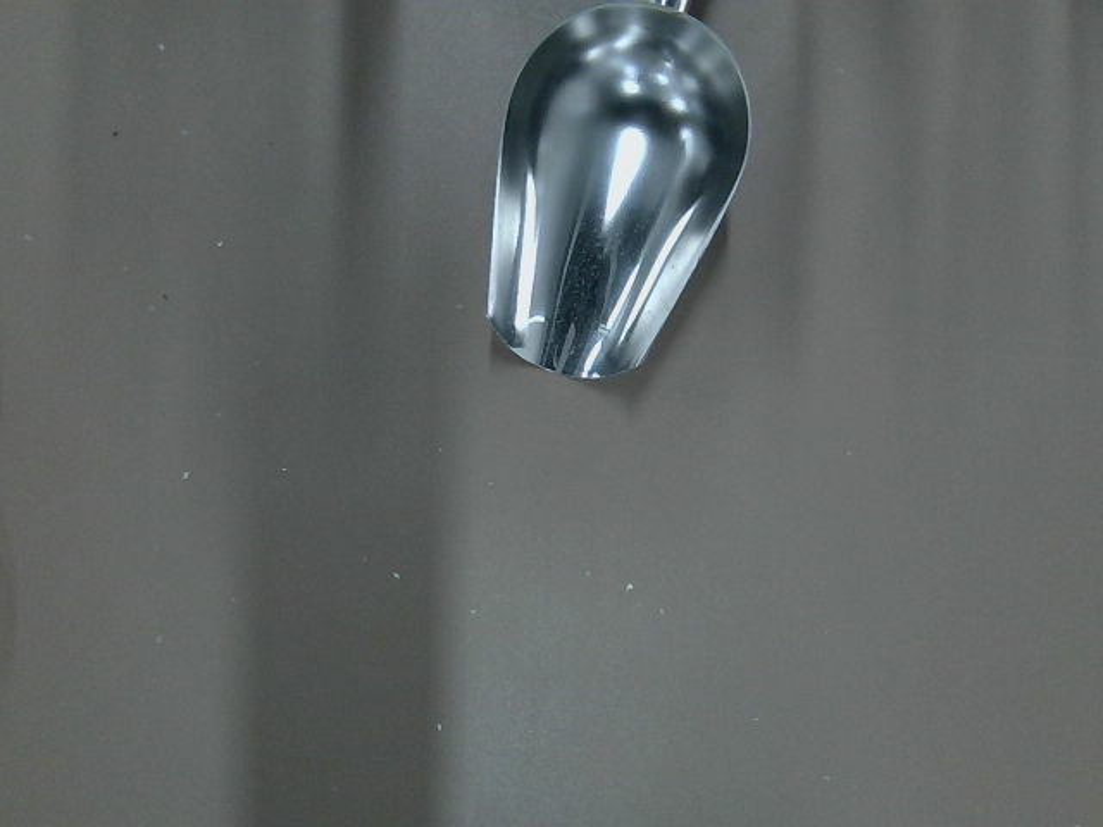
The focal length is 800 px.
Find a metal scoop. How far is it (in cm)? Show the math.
Location: (626, 133)
Opposite edges: (501, 167), (725, 204)
Size in pixels = √((725 − 501)² + (204 − 167)²) = 227 px
Real size ≈ 9.3 cm
Distance from the camera = focal length × real size / size in pixels = 800 × 9.3 / 227 = 32.8 cm
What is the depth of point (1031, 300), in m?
0.351
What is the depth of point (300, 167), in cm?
35.3
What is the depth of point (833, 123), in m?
0.352
